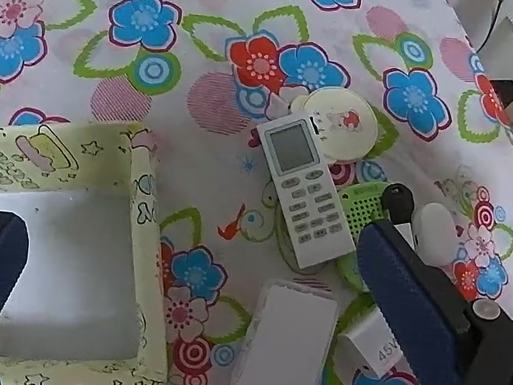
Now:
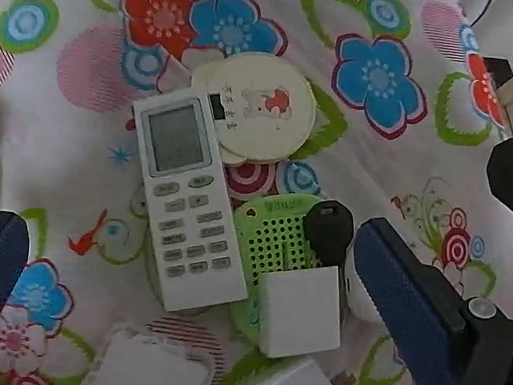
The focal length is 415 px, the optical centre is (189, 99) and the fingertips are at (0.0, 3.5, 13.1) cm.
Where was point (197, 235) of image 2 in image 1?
[316, 211]
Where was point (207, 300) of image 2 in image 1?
[328, 255]
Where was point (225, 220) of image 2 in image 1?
[334, 198]
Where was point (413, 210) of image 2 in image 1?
[450, 190]
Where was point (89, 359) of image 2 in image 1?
[242, 317]
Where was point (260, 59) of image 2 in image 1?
[335, 91]
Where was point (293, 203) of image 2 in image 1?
[371, 188]
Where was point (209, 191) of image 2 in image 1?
[321, 180]
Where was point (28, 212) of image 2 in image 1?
[184, 212]
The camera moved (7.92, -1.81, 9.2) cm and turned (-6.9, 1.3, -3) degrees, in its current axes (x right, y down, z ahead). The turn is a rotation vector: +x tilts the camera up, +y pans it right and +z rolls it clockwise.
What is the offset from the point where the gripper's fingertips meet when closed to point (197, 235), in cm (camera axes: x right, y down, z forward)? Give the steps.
Same point in image 1: (316, 211)
Lens distortion: too large to triangulate
Estimated depth ≈ 20.5 cm
Right of the camera ≈ 0.4 cm
Down from the camera ≈ 7.0 cm
From the fingertips = (right, down, depth) - fingertips = (0.4, 7.0, 20.5) - (0.0, 3.5, 13.1) = (0.4, 3.5, 7.4) cm
If I closed now, would that point be between the fingertips? no
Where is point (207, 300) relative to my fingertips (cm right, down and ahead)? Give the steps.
Same point in image 1: (328, 255)
Lens distortion: too large to triangulate
Estimated depth ≈ 19.2 cm
Right of the camera ≈ 0.9 cm
Down from the camera ≈ 10.1 cm
From the fingertips = (right, down, depth) - fingertips = (0.9, 10.1, 19.2) - (0.0, 3.5, 13.1) = (0.9, 6.6, 6.1) cm
If I closed now, would that point be between the fingertips? no
